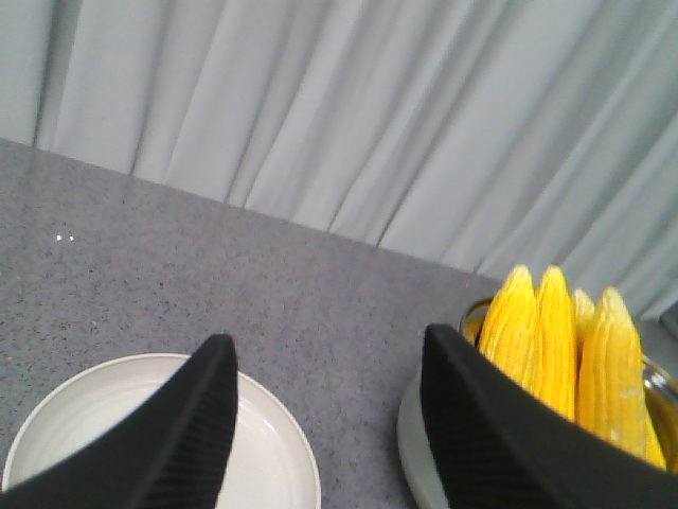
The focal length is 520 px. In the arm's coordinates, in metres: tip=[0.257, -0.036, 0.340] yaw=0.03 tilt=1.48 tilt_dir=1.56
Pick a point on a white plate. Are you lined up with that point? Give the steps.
White plate: pixel (271, 472)
Spot straight below the gripper: below the picture
Gap right in the picture ~ 0.068 m
Gap up in the picture ~ 0.174 m
Picture right, in the arm's axes = (cos(yaw), sin(yaw)) = (cos(0.03), sin(0.03)) = (1.000, 0.030)
Picture up, in the arm's axes = (-sin(yaw), cos(yaw)) = (-0.030, 1.000)
Move = gap right * picture right + gap up * picture up = 0.068 * (1.000, 0.030) + 0.174 * (-0.030, 1.000) = (0.063, 0.176) m
Goal = tip + move = (0.257, -0.036) + (0.063, 0.176) = (0.320, 0.140) m
Length of the move = sqrt(0.063**2 + 0.176**2) = 0.187 m
Lined up (within 0.02 m)? 0.187 >= 0.02, so no
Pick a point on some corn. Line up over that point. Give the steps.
Corn: pixel (556, 391)
Spot straight below the gripper: below the picture
Gap right in the picture ~ 0.264 m
Gap up in the picture ~ 0.226 m
Picture right, in the arm's axes = (cos(yaw), sin(yaw)) = (cos(0.03), sin(0.03)) = (1.000, 0.030)
Picture up, in the arm's axes = (-sin(yaw), cos(yaw)) = (-0.030, 1.000)
Move = gap right * picture right + gap up * picture up = 0.264 * (1.000, 0.030) + 0.226 * (-0.030, 1.000) = (0.257, 0.234) m
Goal = tip + move = (0.257, -0.036) + (0.257, 0.234) = (0.514, 0.198) m
Length of the move = sqrt(0.257**2 + 0.234**2) = 0.348 m
Lined up to begin with (within 0.02 m)? 0.348 >= 0.02, so no
